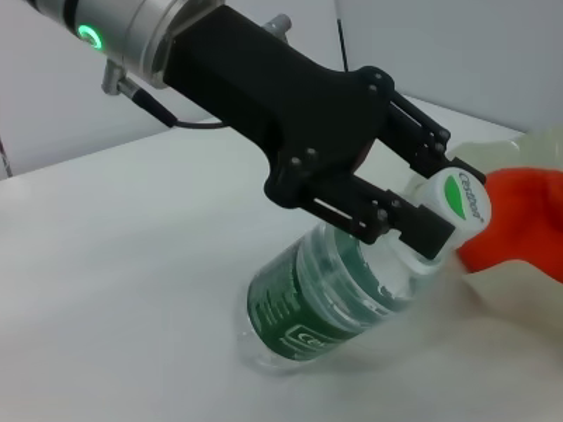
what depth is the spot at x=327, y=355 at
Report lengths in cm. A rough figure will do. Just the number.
51

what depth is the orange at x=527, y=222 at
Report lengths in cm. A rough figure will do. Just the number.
51

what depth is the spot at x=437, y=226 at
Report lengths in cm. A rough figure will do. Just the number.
35

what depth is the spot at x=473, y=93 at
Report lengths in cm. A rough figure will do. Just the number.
83

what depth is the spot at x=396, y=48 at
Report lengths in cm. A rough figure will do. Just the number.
92

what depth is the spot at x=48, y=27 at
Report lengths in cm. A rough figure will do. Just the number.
89

